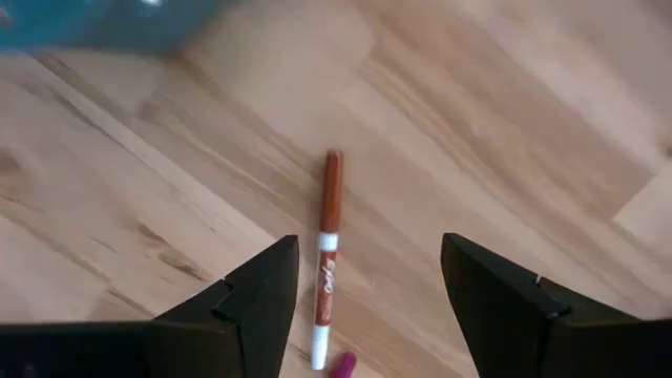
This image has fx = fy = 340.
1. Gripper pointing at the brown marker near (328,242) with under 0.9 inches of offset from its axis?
No.
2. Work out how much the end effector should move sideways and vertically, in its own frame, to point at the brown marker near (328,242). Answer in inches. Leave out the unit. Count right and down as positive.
[-0.8, 1.8]
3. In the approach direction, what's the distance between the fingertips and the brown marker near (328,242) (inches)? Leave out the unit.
3.2
